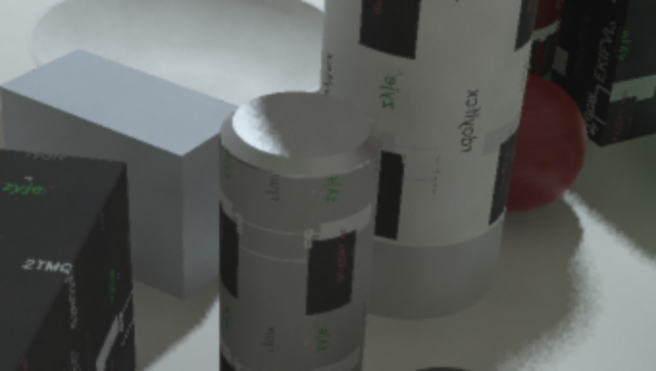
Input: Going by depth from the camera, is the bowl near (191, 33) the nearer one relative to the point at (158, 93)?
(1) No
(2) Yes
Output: 1
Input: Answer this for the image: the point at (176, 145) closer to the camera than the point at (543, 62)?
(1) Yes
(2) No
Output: 1
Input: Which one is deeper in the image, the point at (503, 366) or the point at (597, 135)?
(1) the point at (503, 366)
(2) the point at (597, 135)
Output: 2
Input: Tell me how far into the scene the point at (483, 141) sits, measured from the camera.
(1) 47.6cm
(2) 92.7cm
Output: 1
